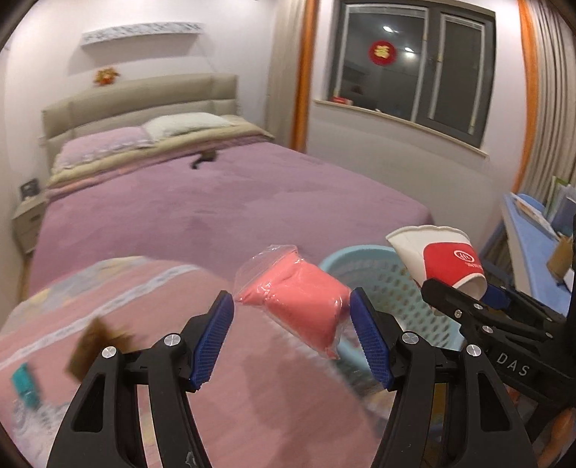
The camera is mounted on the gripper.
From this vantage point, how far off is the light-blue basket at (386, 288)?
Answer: 0.453 m
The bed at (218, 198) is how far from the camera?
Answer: 0.895 m
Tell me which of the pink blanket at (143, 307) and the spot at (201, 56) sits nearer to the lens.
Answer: The pink blanket at (143, 307)
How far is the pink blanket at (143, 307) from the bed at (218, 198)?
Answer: 0.711 m
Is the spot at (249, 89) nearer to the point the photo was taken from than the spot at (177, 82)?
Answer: No
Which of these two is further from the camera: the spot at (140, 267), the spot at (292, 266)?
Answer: The spot at (140, 267)
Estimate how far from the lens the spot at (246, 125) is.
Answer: 1.685 m
